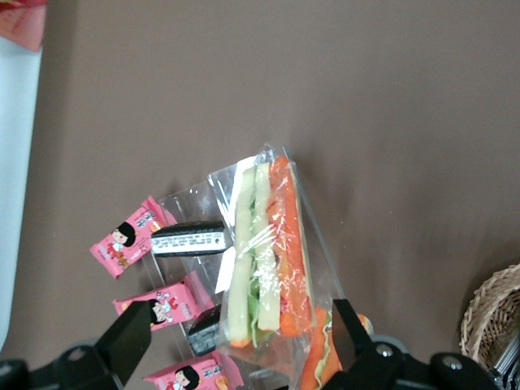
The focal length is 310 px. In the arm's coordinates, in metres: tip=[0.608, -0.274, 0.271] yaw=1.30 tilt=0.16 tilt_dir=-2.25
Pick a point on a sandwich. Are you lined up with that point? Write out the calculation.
Sandwich: pixel (270, 253)
Spot straight below the gripper: (259, 273)
Offset right in the image ~ 0.005 m
Offset up in the image ~ 0.011 m
Image right, in the arm's axes = (cos(yaw), sin(yaw)) = (cos(1.30), sin(1.30)) = (0.267, 0.964)
Image up, in the arm's axes = (-sin(yaw), cos(yaw)) = (-0.964, 0.267)
Move = offset right * image right + offset up * image up = 0.005 * (0.267, 0.964) + 0.011 * (-0.964, 0.267) = (-0.009, 0.008) m
Goal = tip + move = (0.608, -0.274) + (-0.009, 0.008) = (0.599, -0.266) m
Length of the move = sqrt((-0.009)**2 + 0.008**2) = 0.012 m
Lined up (within 0.02 m)? 0.012 < 0.02, so yes
